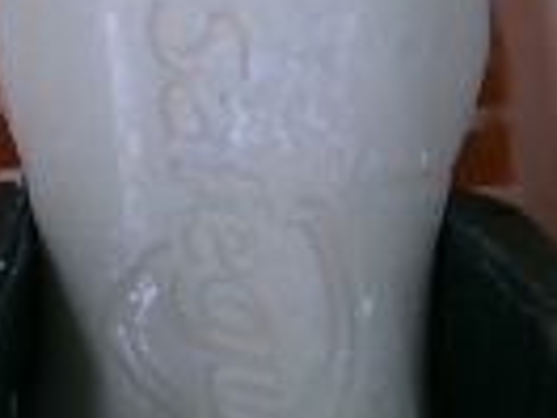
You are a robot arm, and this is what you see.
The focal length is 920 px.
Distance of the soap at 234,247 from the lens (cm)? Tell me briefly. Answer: Measured from the camera, the soap at 234,247 is 6.9 cm away.
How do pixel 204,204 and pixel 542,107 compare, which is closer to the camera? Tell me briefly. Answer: Of the two, pixel 204,204 and pixel 542,107, the one nearest the camera is pixel 204,204.
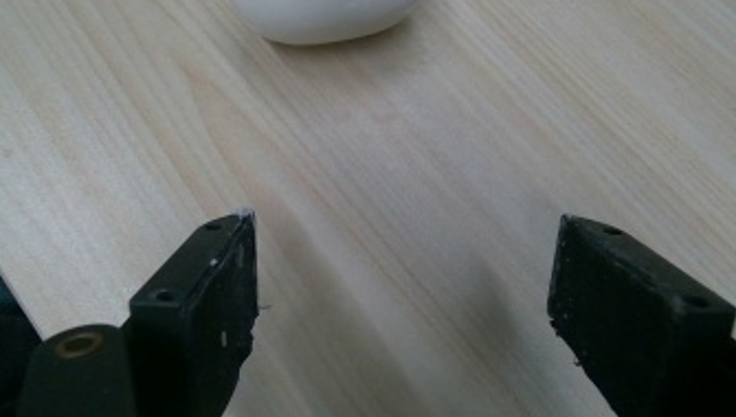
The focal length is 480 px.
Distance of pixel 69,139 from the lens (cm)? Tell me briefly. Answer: Measured from the camera, pixel 69,139 is 12.6 cm away.
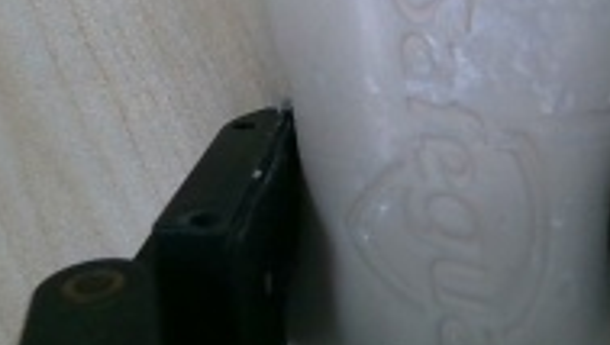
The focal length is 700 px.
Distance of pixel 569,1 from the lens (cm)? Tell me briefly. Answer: Measured from the camera, pixel 569,1 is 6.6 cm away.
